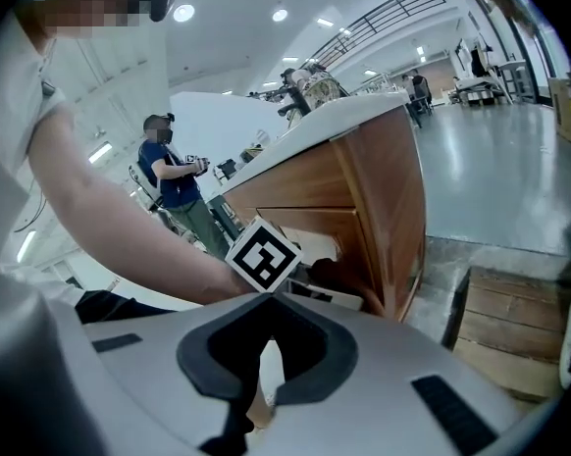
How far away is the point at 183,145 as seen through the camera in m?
2.66

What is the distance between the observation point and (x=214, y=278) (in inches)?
6.73

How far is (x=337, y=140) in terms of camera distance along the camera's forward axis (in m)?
0.11

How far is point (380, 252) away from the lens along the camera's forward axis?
155 millimetres

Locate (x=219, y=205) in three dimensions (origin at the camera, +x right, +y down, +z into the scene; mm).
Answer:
(-551, -188, 1159)

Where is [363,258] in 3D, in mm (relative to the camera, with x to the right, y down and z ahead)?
(98, 38, 176)

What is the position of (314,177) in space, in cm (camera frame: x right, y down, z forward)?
(3.3, -5.6, 16.1)

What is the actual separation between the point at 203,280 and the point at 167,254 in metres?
0.06

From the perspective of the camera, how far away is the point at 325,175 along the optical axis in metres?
0.15

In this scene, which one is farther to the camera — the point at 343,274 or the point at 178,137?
the point at 178,137

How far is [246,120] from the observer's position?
3.47 metres

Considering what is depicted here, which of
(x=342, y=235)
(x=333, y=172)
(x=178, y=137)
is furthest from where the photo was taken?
(x=178, y=137)

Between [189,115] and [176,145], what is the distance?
908 millimetres

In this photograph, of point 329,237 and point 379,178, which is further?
point 329,237

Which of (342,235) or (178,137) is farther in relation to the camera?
(178,137)

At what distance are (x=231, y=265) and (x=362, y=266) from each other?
16.6 centimetres

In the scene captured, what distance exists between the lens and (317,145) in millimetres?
126

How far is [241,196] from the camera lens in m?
0.44

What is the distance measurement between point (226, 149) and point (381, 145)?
3912mm

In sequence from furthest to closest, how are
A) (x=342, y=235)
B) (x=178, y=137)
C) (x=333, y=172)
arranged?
(x=178, y=137) → (x=342, y=235) → (x=333, y=172)

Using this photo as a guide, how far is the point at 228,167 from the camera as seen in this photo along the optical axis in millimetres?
2988

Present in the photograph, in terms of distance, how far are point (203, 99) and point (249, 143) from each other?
1783mm

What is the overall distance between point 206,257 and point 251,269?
7.4 centimetres
